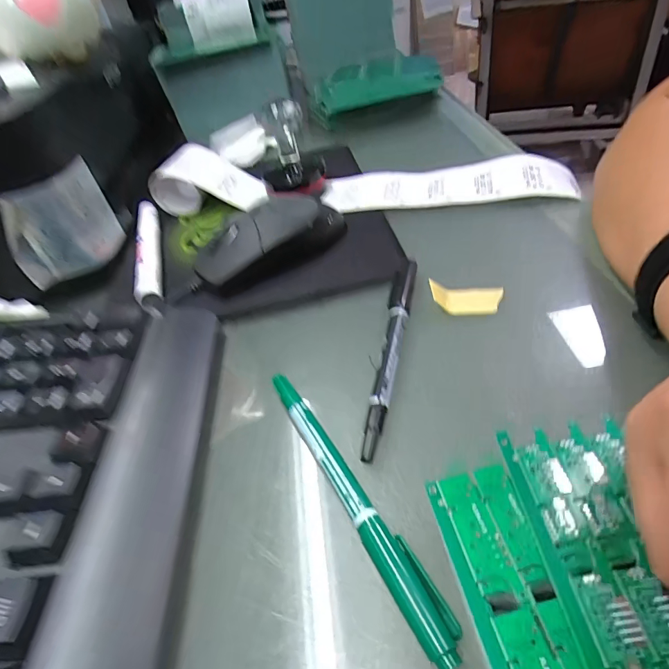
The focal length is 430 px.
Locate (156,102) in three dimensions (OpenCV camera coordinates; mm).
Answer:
(-233, -306, 579)

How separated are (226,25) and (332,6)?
0.154 meters

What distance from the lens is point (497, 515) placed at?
0.140 meters

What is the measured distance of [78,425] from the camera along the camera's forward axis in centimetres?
18.9

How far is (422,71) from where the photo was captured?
51.6 centimetres

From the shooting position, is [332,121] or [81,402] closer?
[81,402]

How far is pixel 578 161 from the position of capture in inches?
77.44

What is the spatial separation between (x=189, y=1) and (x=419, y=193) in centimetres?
42.2

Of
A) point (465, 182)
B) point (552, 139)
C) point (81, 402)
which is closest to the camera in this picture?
point (81, 402)

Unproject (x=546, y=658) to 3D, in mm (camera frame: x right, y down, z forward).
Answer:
(57, 87, 111)

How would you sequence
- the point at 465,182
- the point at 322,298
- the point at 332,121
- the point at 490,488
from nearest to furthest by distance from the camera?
1. the point at 490,488
2. the point at 322,298
3. the point at 465,182
4. the point at 332,121

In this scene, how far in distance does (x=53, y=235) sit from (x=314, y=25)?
0.546 m

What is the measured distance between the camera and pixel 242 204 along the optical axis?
378 millimetres

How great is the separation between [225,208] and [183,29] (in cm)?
33.9

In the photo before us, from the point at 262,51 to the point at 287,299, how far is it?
321 millimetres

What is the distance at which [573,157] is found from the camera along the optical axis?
77.12 inches

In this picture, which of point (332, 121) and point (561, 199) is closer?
point (561, 199)

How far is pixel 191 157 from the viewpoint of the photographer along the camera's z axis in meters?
0.386

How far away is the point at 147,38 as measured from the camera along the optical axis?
1.722 feet

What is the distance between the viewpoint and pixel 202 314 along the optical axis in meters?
0.264

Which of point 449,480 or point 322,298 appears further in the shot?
point 322,298

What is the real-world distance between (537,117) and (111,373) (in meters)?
2.017

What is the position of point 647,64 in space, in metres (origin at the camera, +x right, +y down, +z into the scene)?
(1.399, -1.204, 1.870)
